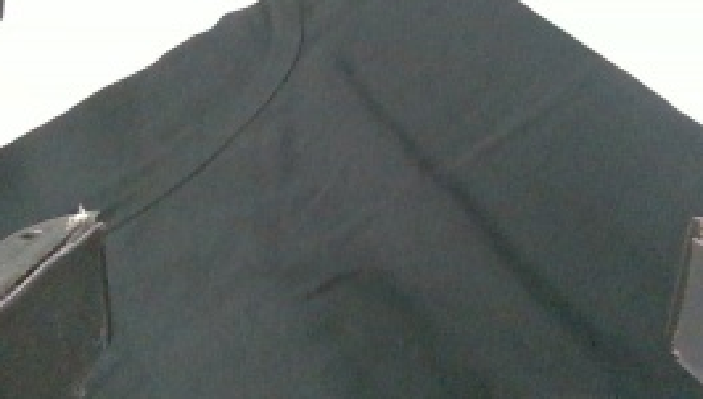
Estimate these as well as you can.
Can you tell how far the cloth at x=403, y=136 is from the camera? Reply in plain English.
Roughly 26.6 cm from the viewpoint.

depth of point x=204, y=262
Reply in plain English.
Maybe 24.4 cm.

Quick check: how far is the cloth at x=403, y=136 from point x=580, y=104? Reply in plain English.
Close to 7.9 cm.

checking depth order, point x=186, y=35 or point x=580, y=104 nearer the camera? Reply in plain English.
The nearer one is point x=580, y=104.

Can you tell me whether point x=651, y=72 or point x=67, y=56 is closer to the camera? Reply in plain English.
That's point x=651, y=72.

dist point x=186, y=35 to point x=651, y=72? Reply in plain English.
Just about 24.6 cm.

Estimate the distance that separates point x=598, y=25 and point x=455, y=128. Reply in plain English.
9.5 cm or so.

